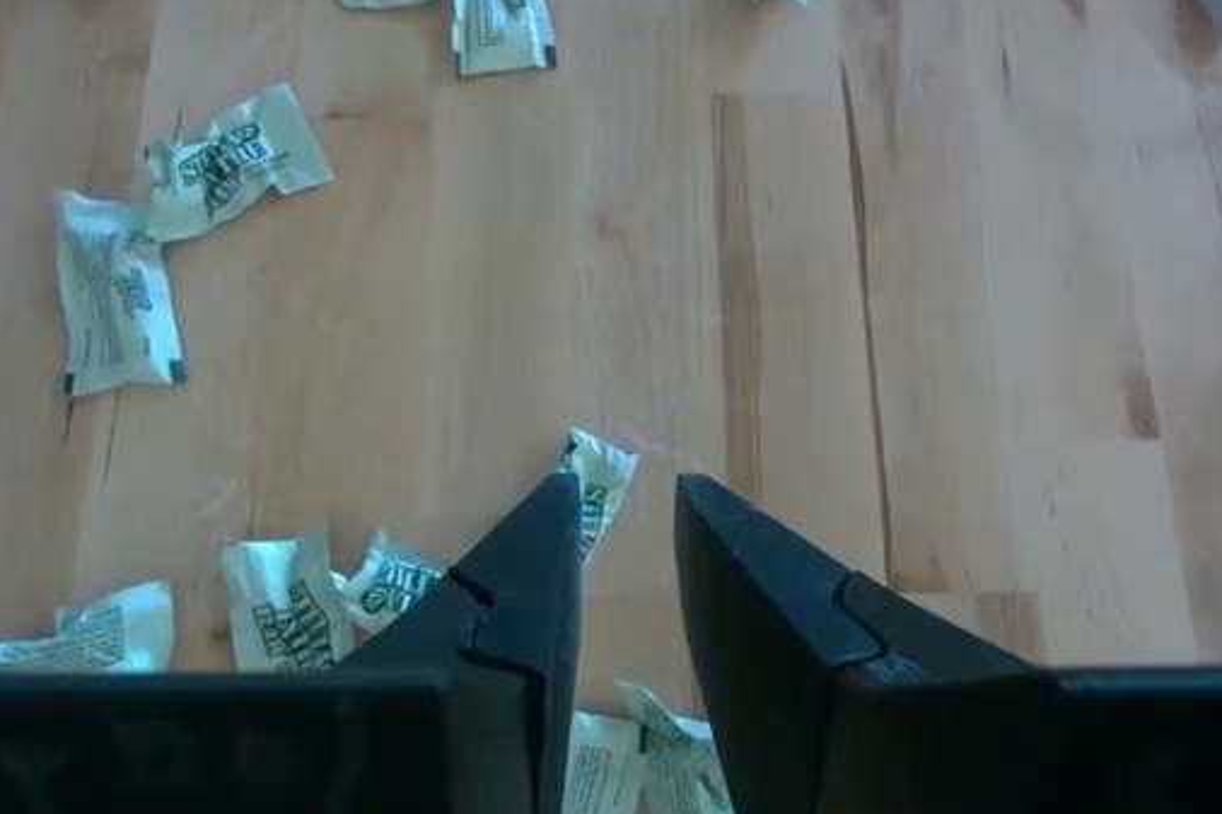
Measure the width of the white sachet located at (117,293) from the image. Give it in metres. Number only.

0.030

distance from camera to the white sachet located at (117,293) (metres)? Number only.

0.218

